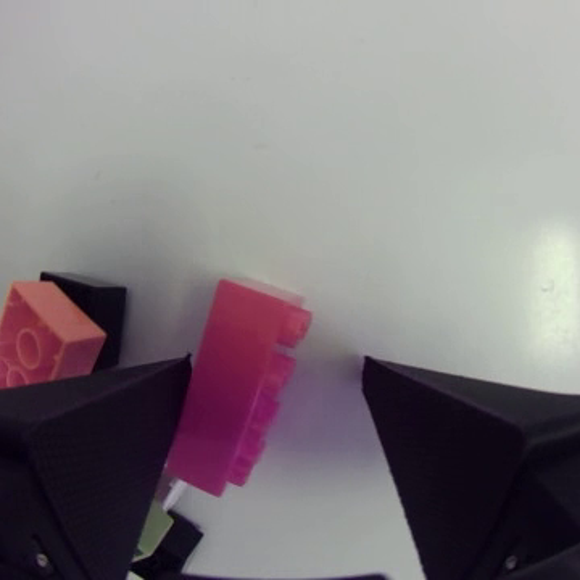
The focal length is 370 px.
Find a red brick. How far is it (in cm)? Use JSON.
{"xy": [240, 387], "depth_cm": 9.5}
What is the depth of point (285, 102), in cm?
12.4
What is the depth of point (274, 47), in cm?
12.5
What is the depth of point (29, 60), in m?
0.159
